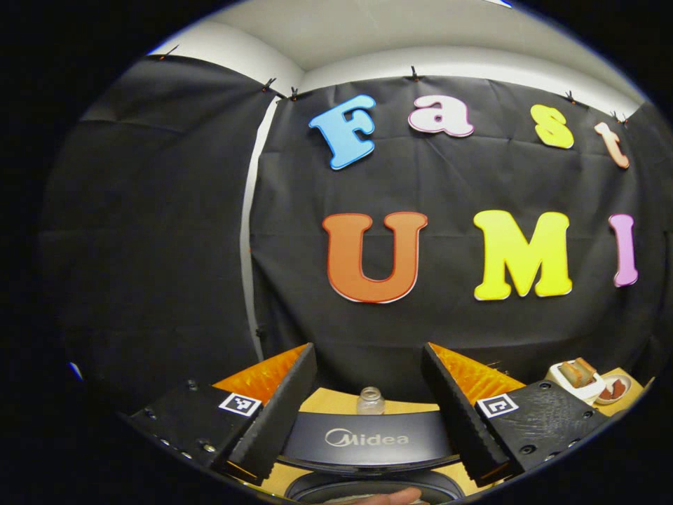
What distance is the spot at (393, 193) from the camera at?
0.623 m
Is the spot at (360, 369) less than 0.91 m out from the lens? Reply YES or NO.
YES
Give the depth of the spot at (502, 204) relative to the camera.
0.495 m
